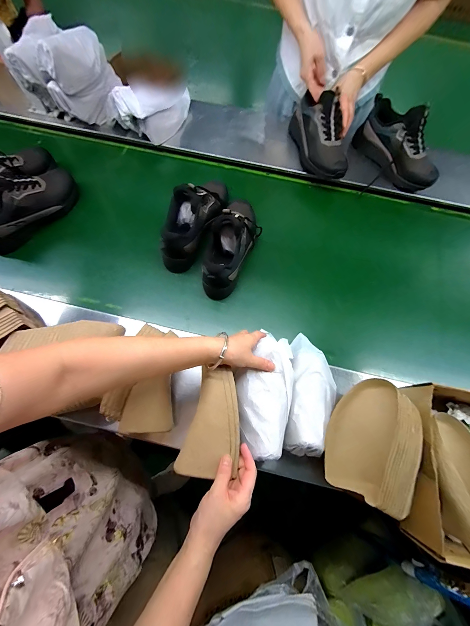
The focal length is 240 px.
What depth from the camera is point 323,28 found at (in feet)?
2.00

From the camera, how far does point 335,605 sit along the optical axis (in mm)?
887

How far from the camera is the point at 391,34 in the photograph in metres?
0.60

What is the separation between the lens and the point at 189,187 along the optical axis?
55.5 centimetres

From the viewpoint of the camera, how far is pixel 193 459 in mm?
394

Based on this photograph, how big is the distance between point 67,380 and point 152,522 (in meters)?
0.74

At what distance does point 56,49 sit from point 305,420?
102.6 cm

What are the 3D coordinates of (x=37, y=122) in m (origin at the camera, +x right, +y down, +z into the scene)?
(-0.662, -0.638, 0.818)

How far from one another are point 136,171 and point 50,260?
1.383ft

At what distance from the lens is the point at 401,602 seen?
2.716 ft

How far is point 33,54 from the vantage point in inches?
24.04

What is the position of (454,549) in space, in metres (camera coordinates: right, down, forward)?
(0.358, 0.385, 0.398)

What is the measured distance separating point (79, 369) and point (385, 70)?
1046mm

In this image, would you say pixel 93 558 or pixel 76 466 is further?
pixel 76 466

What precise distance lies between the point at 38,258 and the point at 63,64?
0.50 metres

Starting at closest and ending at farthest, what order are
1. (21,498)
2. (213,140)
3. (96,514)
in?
(21,498) < (96,514) < (213,140)

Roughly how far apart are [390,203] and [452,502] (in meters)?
0.74

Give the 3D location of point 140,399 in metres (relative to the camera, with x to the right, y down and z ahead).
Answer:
(-0.166, 0.152, 0.430)

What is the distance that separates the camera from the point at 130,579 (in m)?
0.59

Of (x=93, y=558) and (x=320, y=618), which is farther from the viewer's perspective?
(x=320, y=618)

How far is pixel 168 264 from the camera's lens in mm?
640

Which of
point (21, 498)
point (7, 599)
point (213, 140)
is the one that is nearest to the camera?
point (7, 599)

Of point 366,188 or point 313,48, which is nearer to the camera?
point 313,48
